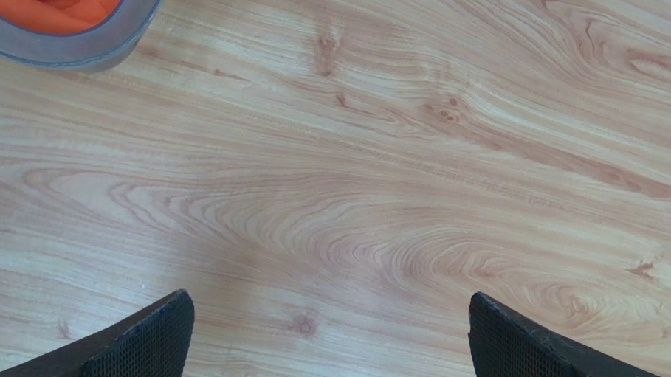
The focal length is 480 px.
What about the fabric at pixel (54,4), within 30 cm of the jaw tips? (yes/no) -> yes
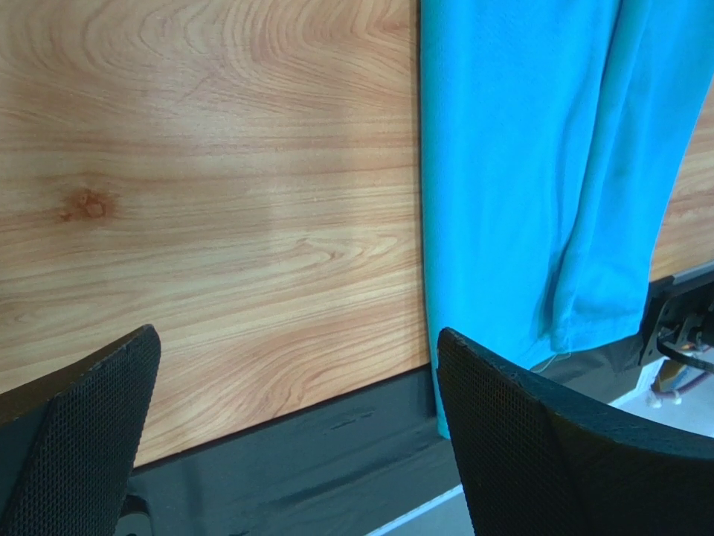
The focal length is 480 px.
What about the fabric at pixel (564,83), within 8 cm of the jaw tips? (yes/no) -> no
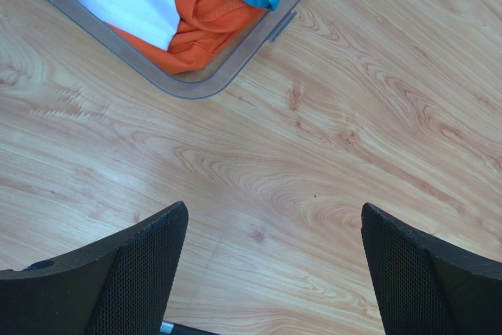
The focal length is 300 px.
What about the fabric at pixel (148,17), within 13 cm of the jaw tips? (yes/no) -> no
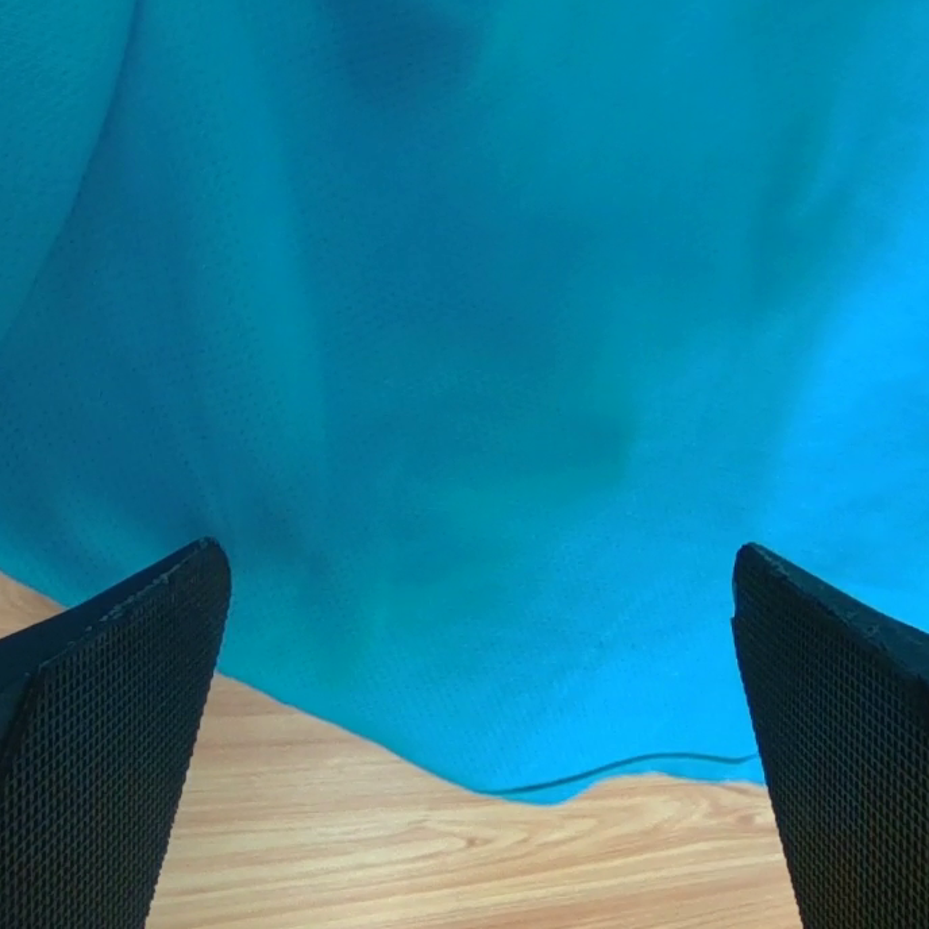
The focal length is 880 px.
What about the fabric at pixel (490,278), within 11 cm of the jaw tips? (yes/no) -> yes
